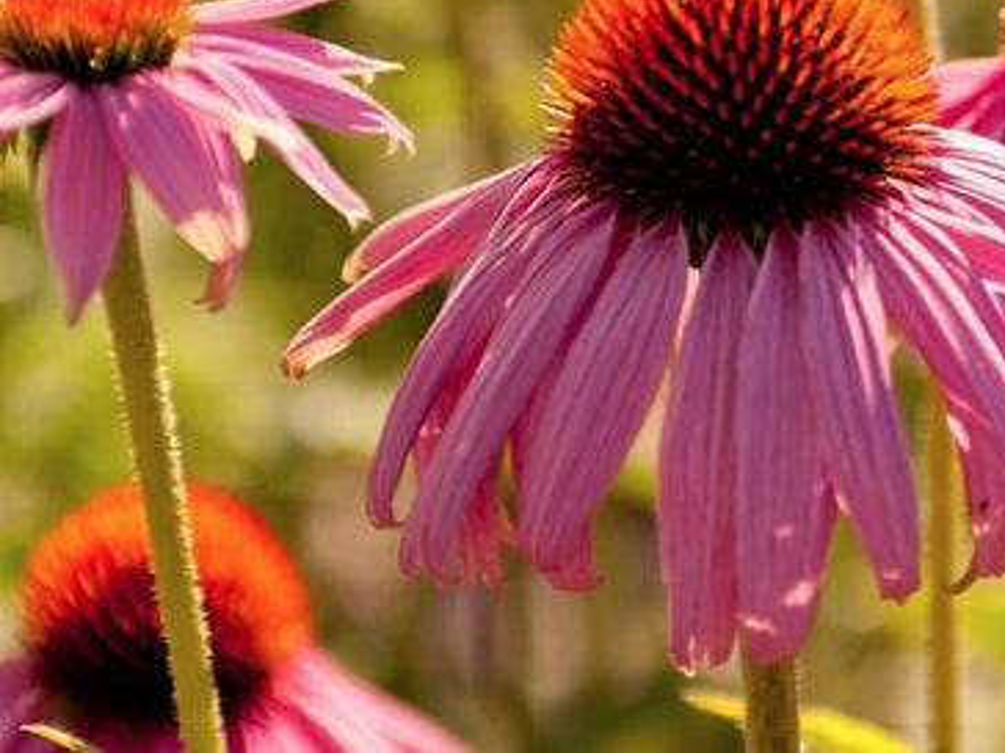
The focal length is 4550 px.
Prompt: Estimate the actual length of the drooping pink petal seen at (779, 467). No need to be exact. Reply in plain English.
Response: close to 0.04 metres

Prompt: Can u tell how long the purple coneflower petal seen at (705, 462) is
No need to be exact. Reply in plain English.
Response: Best guess, 0.04 metres.

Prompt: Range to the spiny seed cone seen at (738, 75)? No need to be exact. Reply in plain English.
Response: It's 0.45 metres away.

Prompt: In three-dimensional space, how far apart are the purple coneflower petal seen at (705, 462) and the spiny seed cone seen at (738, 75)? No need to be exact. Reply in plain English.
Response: 0.05 metres or so.

